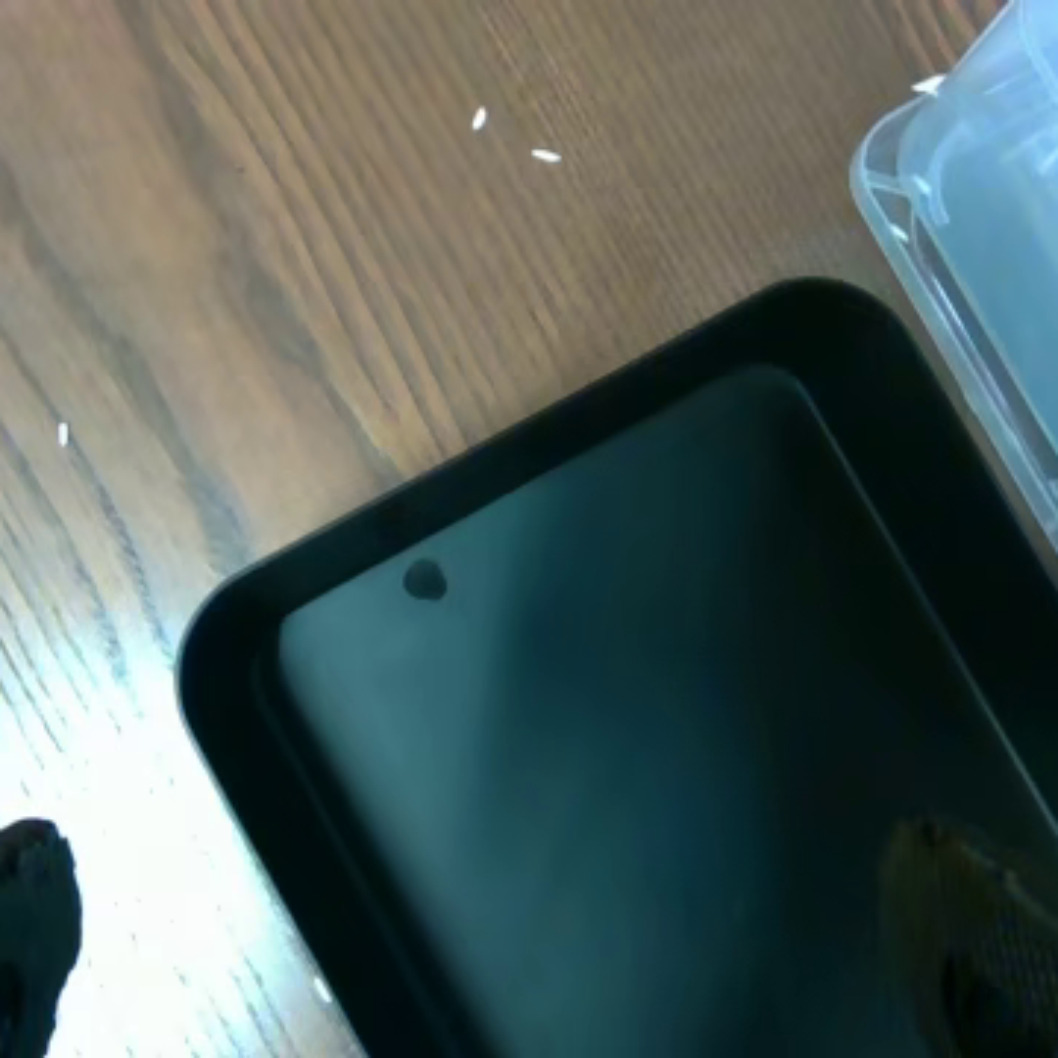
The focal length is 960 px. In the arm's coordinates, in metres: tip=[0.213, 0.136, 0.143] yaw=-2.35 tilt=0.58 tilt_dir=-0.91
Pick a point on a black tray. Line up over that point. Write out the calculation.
Black tray: at (580, 703)
Spot straight below the gripper: (417, 729)
Offset right in the image ≈ 0.042 m
Offset up in the image ≈ 0.007 m
Image right, in the arm's axes = (cos(yaw), sin(yaw)) = (cos(-2.35), sin(-2.35)) = (-0.703, -0.711)
Image up, in the arm's axes = (-sin(yaw), cos(yaw)) = (0.711, -0.703)
Move = offset right × image right + offset up × image up = 0.042 × (-0.703, -0.711) + 0.007 × (0.711, -0.703) = (-0.025, -0.035) m
Target = tip + move = (0.213, 0.136) + (-0.025, -0.035) = (0.188, 0.101) m
Distance to move = √((-0.025)² + (-0.035)²) = 0.043 m
Lined up to begin with (within 0.02 m)? 0.043 ≥ 0.02, so no
